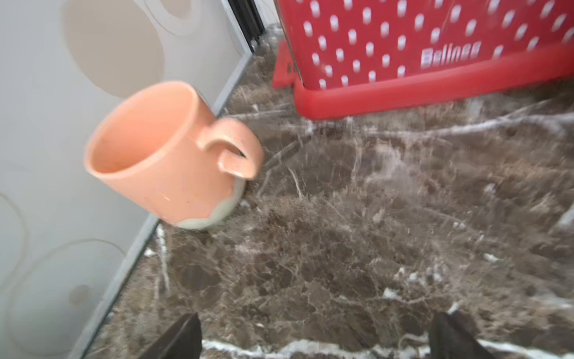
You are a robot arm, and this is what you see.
Looking at this photo, what's the depth of the spot at [480, 145]?

199 mm

depth of the spot at [163, 187]

196 mm

What's the straight distance from the spot at [330, 131] over to the spot at [163, 187]?

157 mm

